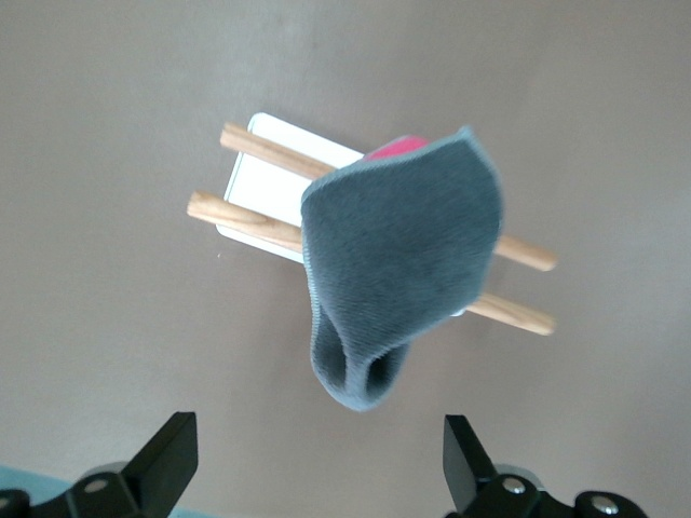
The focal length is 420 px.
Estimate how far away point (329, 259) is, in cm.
16.3
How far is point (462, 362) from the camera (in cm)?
41.5
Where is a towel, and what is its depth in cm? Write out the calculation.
Position in the image: (402, 229)
Endpoints: (308, 277), (488, 263)
Apparent span = sqrt((488 - 308)**2 + (277 - 263)**2) = 181 px
Actual span ~ 7.2 cm
Depth = focal length * actual span / apparent span = 420 * 7.2 / 181 = 16.7 cm
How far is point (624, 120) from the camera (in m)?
0.38
